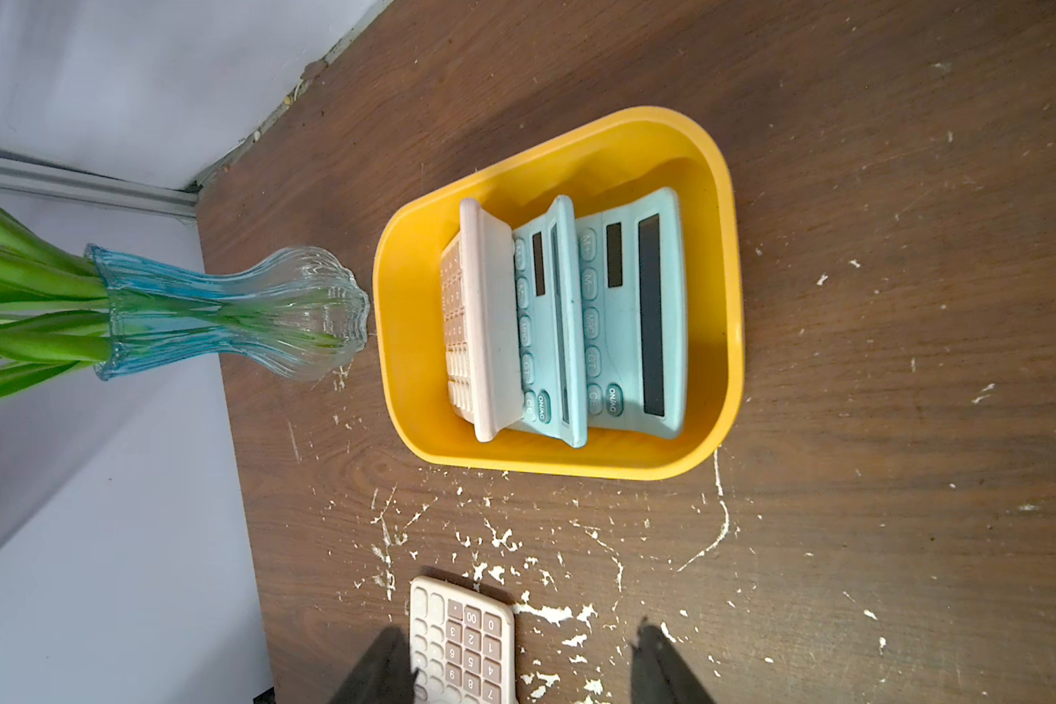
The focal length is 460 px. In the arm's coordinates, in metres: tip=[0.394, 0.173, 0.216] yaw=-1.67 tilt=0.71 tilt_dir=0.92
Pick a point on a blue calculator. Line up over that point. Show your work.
Blue calculator: pixel (546, 268)
Spot straight below the gripper: (737, 457)
Gap right in the picture ≈ -0.090 m
Gap up in the picture ≈ 0.097 m
Picture right, in the arm's axes = (cos(yaw), sin(yaw)) = (cos(-1.67), sin(-1.67)) = (-0.099, -0.995)
Picture up, in the arm's axes = (-sin(yaw), cos(yaw)) = (0.995, -0.099)
Move = gap right × picture right + gap up × picture up = -0.090 × (-0.099, -0.995) + 0.097 × (0.995, -0.099) = (0.105, 0.080) m
Goal = tip + move = (0.394, 0.173) + (0.105, 0.080) = (0.499, 0.253) m
Distance to move = √(0.105² + 0.080²) = 0.132 m
Lined up to begin with (within 0.02 m)? 0.132 ≥ 0.02, so no
